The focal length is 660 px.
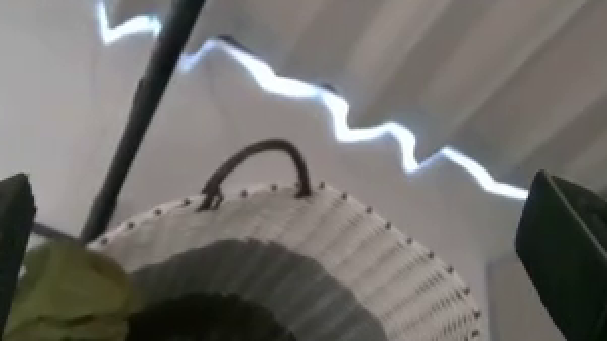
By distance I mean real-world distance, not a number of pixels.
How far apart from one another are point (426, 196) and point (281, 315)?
70.0 centimetres

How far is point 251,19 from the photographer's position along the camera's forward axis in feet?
4.89

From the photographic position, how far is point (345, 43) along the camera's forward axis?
1.51 metres

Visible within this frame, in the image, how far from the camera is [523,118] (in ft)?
5.11

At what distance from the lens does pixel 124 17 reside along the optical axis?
4.699 feet

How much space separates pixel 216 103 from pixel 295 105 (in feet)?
0.69

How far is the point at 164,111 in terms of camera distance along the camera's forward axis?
54.63 inches

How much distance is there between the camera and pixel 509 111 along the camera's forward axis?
1.55 m

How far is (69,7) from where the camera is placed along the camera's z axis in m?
1.44

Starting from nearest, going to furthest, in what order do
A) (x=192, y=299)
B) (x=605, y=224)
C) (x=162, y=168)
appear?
(x=605, y=224), (x=192, y=299), (x=162, y=168)

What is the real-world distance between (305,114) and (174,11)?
0.97 metres

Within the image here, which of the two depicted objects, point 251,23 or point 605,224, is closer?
point 605,224

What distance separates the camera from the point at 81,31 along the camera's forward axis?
1.41 meters

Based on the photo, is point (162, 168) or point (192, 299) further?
point (162, 168)

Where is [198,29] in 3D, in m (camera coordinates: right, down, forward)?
(-0.232, -0.307, 1.424)

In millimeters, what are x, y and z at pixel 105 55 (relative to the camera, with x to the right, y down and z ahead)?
(-435, -252, 1404)

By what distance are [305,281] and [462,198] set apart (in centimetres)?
81.3

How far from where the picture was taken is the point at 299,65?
154.6 centimetres

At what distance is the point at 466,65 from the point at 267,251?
2.477 ft

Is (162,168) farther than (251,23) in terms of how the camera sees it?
No

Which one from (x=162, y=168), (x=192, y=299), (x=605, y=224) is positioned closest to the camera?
(x=605, y=224)

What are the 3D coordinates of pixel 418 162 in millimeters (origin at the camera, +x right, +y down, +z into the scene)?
(276, -18, 1651)

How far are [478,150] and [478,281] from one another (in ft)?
1.07
